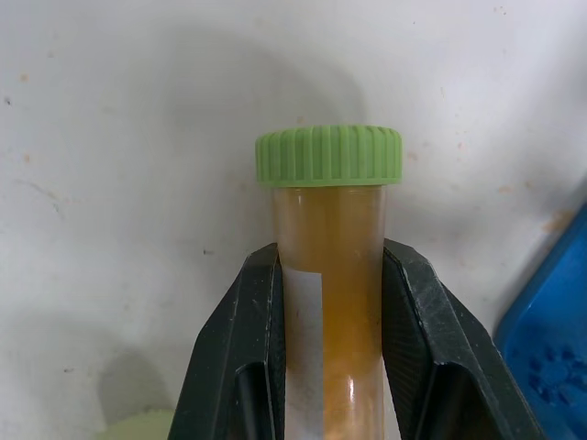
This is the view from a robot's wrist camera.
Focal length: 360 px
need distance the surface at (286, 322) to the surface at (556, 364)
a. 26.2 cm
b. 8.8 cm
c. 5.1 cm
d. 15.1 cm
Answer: b. 8.8 cm
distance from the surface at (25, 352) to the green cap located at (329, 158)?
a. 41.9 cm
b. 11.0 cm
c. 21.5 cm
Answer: b. 11.0 cm
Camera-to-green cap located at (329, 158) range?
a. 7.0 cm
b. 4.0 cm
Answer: a. 7.0 cm
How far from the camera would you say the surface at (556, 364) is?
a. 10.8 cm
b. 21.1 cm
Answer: a. 10.8 cm
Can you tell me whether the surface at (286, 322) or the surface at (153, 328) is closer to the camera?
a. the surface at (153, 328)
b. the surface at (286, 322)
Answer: b. the surface at (286, 322)
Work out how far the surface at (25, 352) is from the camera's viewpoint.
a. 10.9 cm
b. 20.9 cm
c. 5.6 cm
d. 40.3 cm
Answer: a. 10.9 cm
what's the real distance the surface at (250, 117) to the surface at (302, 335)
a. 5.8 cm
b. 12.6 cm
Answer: a. 5.8 cm
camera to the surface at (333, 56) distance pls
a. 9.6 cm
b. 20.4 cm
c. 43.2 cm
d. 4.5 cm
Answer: a. 9.6 cm
